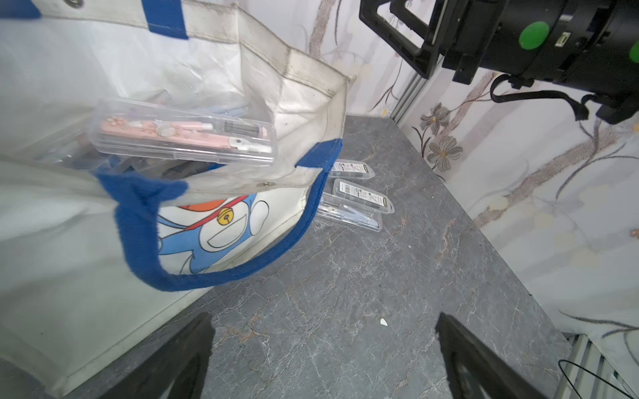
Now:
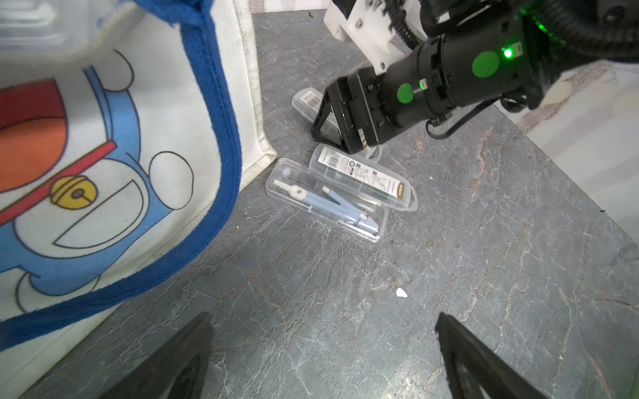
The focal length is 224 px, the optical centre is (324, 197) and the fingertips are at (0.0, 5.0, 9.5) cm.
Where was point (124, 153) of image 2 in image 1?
[249, 199]
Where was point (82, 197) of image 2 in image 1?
[226, 219]
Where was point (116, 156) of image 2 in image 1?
[246, 200]
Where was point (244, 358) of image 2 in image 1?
[280, 342]
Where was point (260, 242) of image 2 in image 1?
[295, 268]
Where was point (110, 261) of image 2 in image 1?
[217, 259]
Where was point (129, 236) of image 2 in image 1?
[231, 246]
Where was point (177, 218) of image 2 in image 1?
[250, 241]
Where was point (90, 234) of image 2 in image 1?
[220, 240]
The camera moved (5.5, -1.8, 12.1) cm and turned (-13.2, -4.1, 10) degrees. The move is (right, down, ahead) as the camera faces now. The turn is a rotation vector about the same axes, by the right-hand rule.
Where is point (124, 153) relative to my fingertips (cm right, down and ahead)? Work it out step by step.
Same point in image 1: (249, 199)
Lens distortion: small
Without the rotation = (249, 199) rotated by (13.2, 4.1, -10) degrees = (262, 159)
Disparity in x = 262 - 124 = 138 px
Pixels from centre = 262 - 324 = -62 px
Depth = (focal length × move right - pixels from centre × move ahead) / disparity = (224 × 5.5 - (-62) × 12.1) / 138 = (1232 - (-750.2)) / 138 = 1982.2 / 138 = 14.4 cm
Right of the camera ≈ -12.9 cm
Down from the camera ≈ -2.6 cm
From the fingertips = (right, down, depth) - fingertips = (-12.9, -2.6, 14.4) - (0.0, 5.0, 9.5) = (-12.9, -7.6, 4.9) cm
If I closed now, would that point be between the fingertips? no
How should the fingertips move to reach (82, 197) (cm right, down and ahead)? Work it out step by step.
Same point in image 1: (226, 219)
Lens distortion: small
Without the rotation = (226, 219) rotated by (13.2, 4.1, -10) degrees = (246, 182)
Disparity in x = 246 - 82 = 164 px
Pixels from centre = 246 - 324 = -78 px
Depth = (focal length × move right - pixels from centre × move ahead) / disparity = (224 × 5.5 - (-78) × 12.1) / 164 = (1232 - (-943.8)) / 164 = 2175.8 / 164 = 13.3 cm
Right of the camera = (x - centre x) × depth / focal length = (82 - 324) × 13.3 / 224 = -14.4 cm
Down from the camera = (y - centre y) × depth / focal length = (197 - 197) × 13.3 / 224 = 0.0 cm
From the fingertips = (right, down, depth) - fingertips = (-14.4, 0.0, 13.3) - (0.0, 5.0, 9.5) = (-14.4, -5.0, 3.8) cm
If I closed now, would that point be between the fingertips? no
